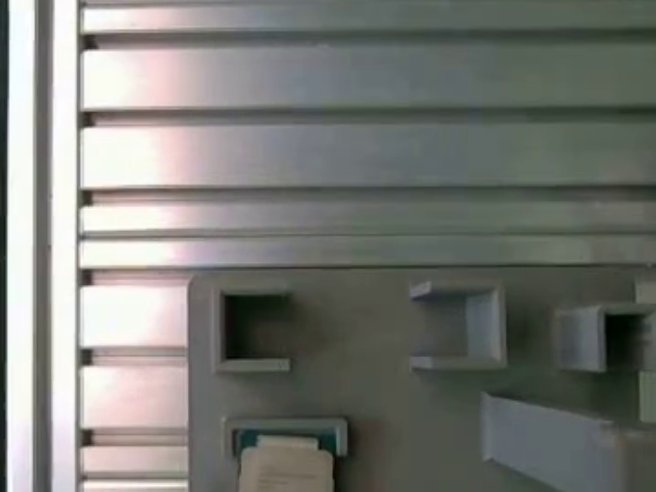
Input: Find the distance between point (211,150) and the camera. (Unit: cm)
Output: approx. 36.5 centimetres
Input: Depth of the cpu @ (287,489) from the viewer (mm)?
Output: approx. 326 millimetres
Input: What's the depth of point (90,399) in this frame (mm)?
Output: approx. 343 millimetres
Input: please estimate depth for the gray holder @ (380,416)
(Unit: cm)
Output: approx. 35.1 centimetres
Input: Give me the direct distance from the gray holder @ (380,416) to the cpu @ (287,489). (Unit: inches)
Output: approx. 2.3 inches
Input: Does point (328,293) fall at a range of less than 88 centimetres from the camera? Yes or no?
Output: yes
